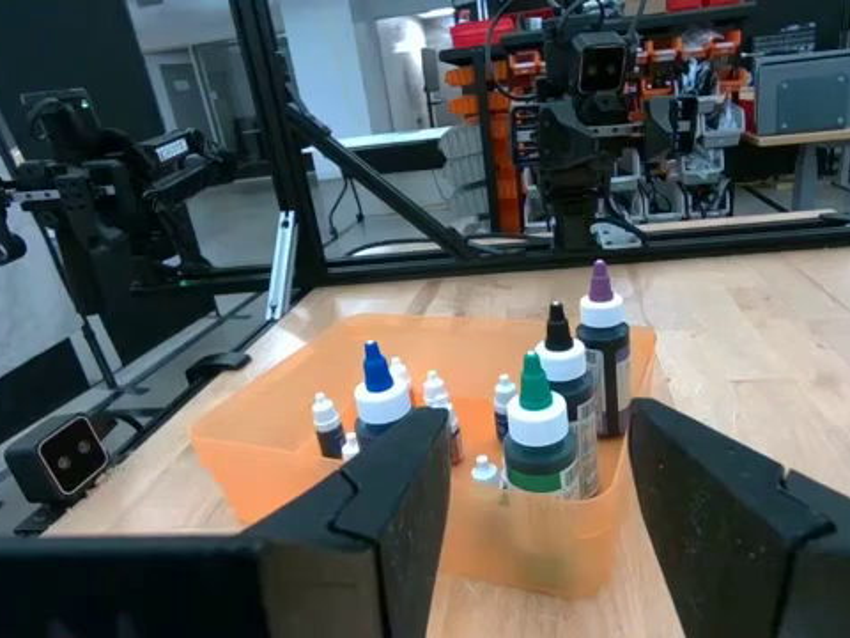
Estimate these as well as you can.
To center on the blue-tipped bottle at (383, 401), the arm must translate left.
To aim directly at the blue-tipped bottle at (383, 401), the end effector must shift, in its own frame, down.
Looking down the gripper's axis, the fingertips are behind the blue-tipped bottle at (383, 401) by 16.6 centimetres.
